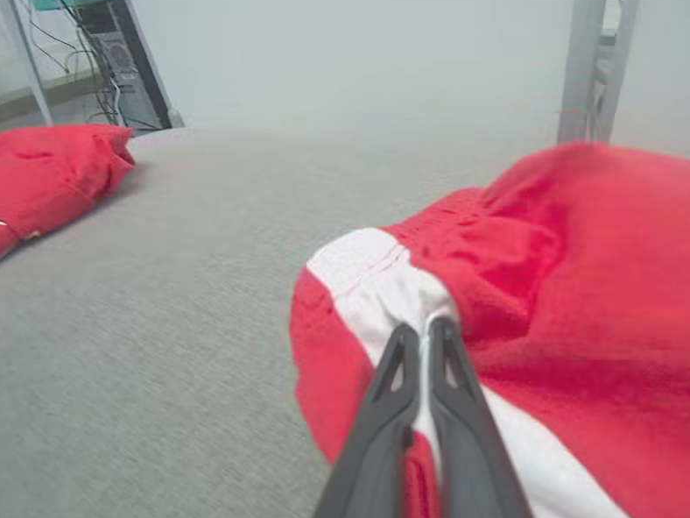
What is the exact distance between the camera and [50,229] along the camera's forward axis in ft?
1.180

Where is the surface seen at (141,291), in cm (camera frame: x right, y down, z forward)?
(-11.9, 1.9, 27.7)

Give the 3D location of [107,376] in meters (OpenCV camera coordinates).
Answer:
(-0.113, 0.056, 0.226)

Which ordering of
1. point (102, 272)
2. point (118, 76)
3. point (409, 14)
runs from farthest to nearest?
1. point (118, 76)
2. point (409, 14)
3. point (102, 272)

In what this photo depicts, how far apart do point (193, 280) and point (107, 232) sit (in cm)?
11.6

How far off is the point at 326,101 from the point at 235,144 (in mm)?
357

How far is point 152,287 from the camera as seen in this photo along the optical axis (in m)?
0.277

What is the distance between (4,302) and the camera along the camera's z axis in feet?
0.984

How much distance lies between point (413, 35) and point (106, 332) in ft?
1.830

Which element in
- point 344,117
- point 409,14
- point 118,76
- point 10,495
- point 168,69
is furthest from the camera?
point 118,76

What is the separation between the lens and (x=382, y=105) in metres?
0.717

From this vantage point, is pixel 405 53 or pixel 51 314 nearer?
pixel 51 314

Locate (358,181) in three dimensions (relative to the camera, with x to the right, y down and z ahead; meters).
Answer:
(0.011, -0.062, 0.353)

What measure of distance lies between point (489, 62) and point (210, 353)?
533mm

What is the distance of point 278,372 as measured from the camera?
202 mm

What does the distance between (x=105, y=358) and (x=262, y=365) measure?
0.086m

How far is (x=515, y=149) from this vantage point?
1.985 ft

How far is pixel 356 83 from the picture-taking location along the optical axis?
2.377 ft

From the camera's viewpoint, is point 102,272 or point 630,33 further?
point 630,33

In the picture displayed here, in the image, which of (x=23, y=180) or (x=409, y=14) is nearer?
(x=23, y=180)

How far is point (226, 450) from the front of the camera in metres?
0.177

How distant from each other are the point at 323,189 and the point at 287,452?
221mm

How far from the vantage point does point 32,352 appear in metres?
0.255
